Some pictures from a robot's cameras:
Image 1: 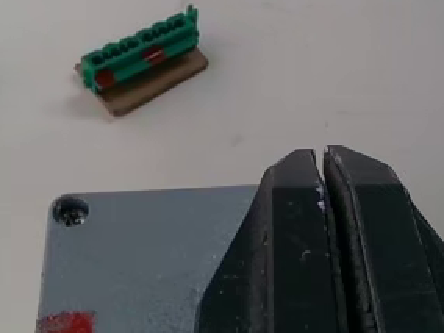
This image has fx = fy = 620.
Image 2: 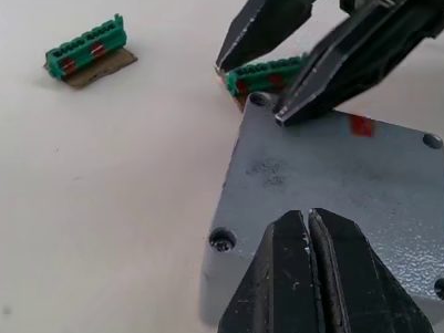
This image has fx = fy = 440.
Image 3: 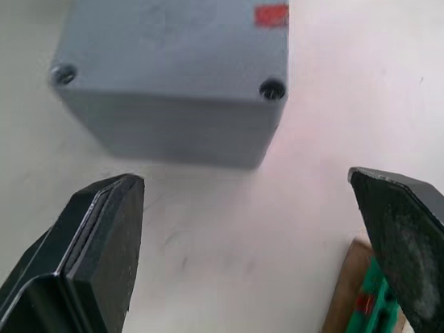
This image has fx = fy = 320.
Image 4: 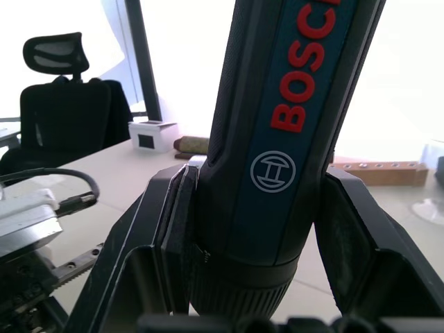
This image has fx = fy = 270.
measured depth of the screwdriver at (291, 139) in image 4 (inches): 3
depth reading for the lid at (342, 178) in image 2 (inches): 5
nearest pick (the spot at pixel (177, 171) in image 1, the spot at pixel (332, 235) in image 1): spot at pixel (332, 235) in image 1
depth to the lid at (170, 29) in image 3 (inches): 4
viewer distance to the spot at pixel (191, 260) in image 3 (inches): 5
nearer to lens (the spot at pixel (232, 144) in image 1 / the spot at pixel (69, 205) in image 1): spot at pixel (69, 205) in image 1
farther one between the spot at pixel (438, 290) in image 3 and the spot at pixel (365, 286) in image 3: spot at pixel (365, 286) in image 3
